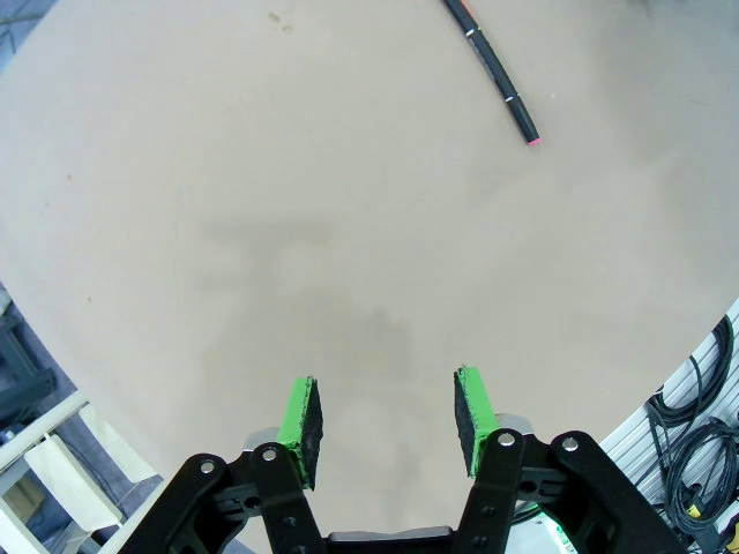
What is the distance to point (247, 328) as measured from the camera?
28.3 centimetres

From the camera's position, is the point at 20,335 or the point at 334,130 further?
the point at 20,335

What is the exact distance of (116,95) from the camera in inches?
9.55

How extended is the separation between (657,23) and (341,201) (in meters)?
0.307

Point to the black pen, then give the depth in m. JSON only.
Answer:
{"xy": [491, 69], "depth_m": 0.244}

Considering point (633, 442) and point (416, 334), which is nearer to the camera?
point (416, 334)

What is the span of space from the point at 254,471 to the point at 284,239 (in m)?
0.194

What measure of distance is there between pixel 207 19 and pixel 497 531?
1.038 ft

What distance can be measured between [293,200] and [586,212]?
206 mm

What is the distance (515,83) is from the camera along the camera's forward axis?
0.824 ft

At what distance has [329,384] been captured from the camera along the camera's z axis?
0.295 metres

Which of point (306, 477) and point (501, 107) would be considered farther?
point (501, 107)

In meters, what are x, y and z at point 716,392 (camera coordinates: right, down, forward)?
(0.527, 0.167, 0.459)

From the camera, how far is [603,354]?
29.8cm

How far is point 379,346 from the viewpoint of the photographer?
0.289m

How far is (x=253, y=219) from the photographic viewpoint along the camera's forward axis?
267 millimetres

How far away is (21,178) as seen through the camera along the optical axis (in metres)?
0.250

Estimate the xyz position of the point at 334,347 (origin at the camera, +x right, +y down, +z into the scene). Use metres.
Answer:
(-0.024, 0.045, 0.288)
